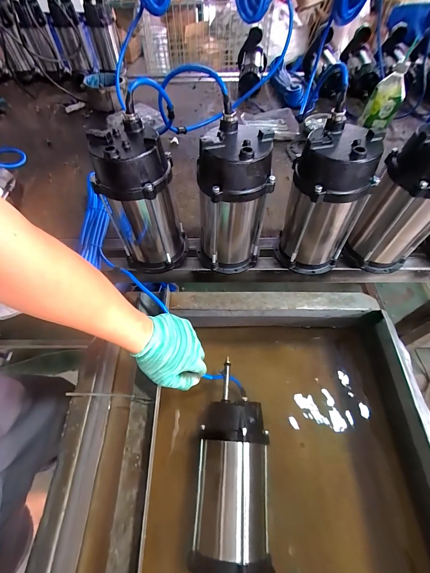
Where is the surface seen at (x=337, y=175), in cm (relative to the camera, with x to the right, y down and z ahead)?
(17.8, -16.2, 37.3)

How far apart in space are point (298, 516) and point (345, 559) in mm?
85

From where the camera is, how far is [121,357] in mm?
547

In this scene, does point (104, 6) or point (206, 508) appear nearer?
point (206, 508)

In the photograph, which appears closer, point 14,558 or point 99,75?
point 14,558

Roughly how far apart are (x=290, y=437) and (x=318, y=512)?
123 millimetres

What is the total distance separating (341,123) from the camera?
39.0 centimetres

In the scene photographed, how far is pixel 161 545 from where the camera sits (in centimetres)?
46.8

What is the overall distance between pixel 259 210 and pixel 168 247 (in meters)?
0.198

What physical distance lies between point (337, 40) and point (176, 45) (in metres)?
1.197

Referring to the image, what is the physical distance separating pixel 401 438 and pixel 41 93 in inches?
57.93

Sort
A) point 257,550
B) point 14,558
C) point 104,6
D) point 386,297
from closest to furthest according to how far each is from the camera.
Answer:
1. point 257,550
2. point 14,558
3. point 104,6
4. point 386,297

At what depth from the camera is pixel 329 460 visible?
0.498 meters

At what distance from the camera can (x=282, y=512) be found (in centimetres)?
49.1

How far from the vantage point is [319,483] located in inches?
19.21

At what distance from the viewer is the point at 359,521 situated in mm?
440

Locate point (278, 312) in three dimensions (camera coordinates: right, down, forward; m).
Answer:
(0.132, 0.054, 0.533)

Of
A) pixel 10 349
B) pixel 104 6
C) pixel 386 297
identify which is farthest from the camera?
pixel 386 297

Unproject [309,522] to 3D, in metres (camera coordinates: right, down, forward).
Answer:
(0.174, 0.434, 0.469)

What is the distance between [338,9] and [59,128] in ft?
2.915

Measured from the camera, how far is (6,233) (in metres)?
0.202

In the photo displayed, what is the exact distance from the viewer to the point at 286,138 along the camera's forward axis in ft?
2.692

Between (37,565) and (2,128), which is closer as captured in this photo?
(37,565)
